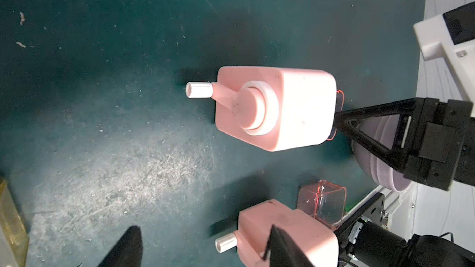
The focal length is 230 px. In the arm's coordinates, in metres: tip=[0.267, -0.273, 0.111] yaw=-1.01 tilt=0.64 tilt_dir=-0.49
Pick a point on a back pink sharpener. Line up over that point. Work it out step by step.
Back pink sharpener: at (275, 104)
Where the gripper would land: (136, 164)
Gap right in the image ≈ 0.071 m
Gap up in the image ≈ 0.047 m
Image right, in the arm's axes = (cos(yaw), sin(yaw)) = (cos(-1.01), sin(-1.01)) = (0.532, -0.847)
Image up, in the arm's axes = (-sin(yaw), cos(yaw)) = (0.847, 0.532)
Move = gap right × image right + gap up × image up = 0.071 × (0.532, -0.847) + 0.047 × (0.847, 0.532) = (0.078, -0.035) m
Goal = tip + move = (0.267, -0.273) + (0.078, -0.035) = (0.345, -0.308) m
Distance to move = √(0.078² + (-0.035)²) = 0.085 m
Lined up before moving (within 0.02 m)? 0.085 ≥ 0.02, so no
